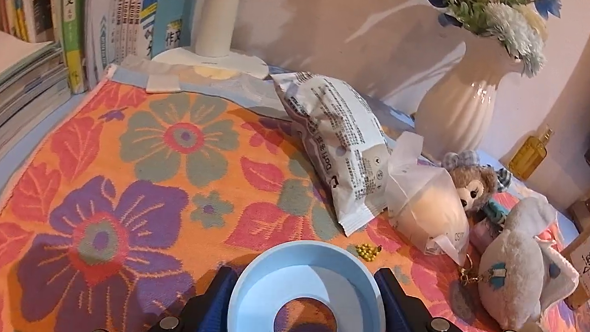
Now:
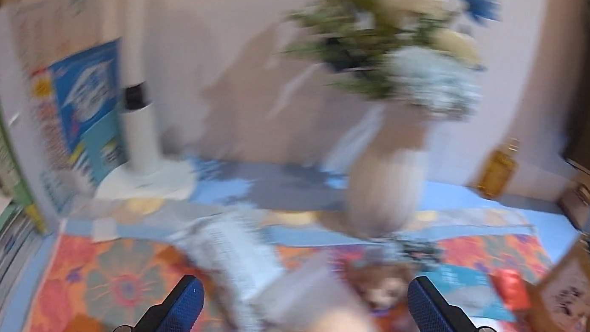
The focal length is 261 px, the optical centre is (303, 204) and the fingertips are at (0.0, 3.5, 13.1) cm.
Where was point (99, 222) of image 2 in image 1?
[157, 76]
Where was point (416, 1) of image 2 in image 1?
out of view
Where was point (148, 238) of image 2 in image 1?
[219, 96]
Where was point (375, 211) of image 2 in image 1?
[453, 131]
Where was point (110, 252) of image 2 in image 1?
[167, 101]
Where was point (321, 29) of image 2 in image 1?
out of view
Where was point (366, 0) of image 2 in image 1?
out of view
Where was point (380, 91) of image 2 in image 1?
[476, 24]
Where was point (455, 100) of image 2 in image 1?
[531, 53]
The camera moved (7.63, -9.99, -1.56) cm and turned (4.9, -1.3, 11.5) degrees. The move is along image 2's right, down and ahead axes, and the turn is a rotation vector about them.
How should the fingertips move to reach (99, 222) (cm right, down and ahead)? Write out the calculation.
Same point in image 1: (157, 76)
Lens distortion: too large to triangulate
Depth ≈ 24.0 cm
Right of the camera ≈ -24.2 cm
Down from the camera ≈ 2.1 cm
Offset = (right, down, depth) - fingertips = (-24.2, 2.1, 24.0) - (0.0, 3.5, 13.1) = (-24.2, -1.4, 10.9) cm
Between the fingers? no
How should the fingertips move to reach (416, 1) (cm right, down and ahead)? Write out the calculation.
Same point in image 1: out of view, so can't triangulate
Depth ≈ 15.2 cm
Right of the camera ≈ 9.4 cm
Down from the camera ≈ -16.8 cm
Offset = (right, down, depth) - fingertips = (9.4, -16.8, 15.2) - (0.0, 3.5, 13.1) = (9.4, -20.3, 2.1) cm
Between the fingers? no
